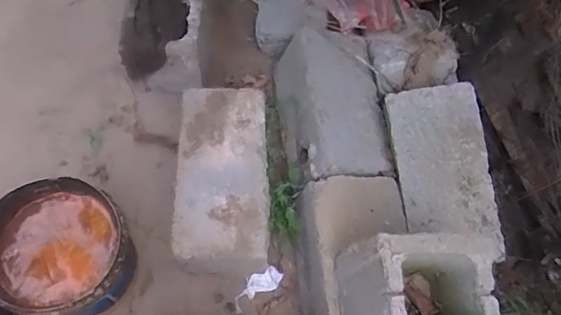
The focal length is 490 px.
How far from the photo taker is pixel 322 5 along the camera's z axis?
1257 millimetres

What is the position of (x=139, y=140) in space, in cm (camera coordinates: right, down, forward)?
(-35.6, -4.2, 123.7)

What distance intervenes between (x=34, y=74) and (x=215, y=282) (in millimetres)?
748

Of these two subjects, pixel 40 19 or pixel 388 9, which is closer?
pixel 388 9

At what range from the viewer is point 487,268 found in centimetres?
81.8

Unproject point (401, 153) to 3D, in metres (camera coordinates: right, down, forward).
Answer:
(0.261, -0.009, 1.055)

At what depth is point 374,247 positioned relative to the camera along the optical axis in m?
0.80

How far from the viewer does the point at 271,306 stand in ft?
3.60

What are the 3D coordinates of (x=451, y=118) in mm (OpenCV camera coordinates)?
(363, -82, 1039)

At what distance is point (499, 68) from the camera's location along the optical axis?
4.122ft

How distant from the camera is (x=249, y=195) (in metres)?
1.00

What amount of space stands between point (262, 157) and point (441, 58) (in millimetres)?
461

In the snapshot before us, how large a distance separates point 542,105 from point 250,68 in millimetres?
770

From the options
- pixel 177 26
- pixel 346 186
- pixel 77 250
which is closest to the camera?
pixel 77 250

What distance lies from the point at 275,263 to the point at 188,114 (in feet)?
1.27

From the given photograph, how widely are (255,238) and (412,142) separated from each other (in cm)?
39.2

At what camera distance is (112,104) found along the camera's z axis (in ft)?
4.19

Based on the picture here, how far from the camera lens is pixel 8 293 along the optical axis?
34.50 inches

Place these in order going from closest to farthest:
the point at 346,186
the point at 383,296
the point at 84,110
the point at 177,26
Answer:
the point at 383,296, the point at 346,186, the point at 177,26, the point at 84,110

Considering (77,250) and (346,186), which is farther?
(346,186)

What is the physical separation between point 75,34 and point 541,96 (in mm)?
1247

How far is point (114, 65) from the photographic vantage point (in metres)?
1.28

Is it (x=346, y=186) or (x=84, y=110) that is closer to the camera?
(x=346, y=186)
